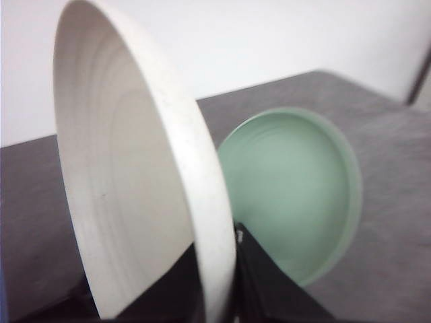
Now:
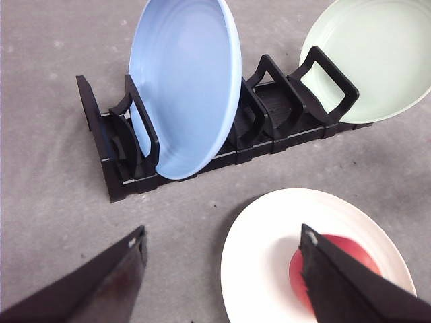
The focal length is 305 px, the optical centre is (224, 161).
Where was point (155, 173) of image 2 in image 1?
out of view
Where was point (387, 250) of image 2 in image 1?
out of view
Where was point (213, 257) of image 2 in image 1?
out of view
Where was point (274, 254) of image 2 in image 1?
out of view
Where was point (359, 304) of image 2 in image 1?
on the gripper
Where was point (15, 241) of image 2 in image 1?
out of view
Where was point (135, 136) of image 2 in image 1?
out of view
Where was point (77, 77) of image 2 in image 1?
out of view
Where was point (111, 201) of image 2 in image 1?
out of view
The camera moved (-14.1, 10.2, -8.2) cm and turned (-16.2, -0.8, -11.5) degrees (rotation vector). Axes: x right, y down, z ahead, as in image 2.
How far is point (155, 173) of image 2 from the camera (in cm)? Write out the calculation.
In image 1: out of view, so can't triangulate
Depth by eye ≈ 34.6 cm
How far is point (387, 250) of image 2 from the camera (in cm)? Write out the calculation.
In image 1: out of view, so can't triangulate
Depth by eye ≈ 34.4 cm
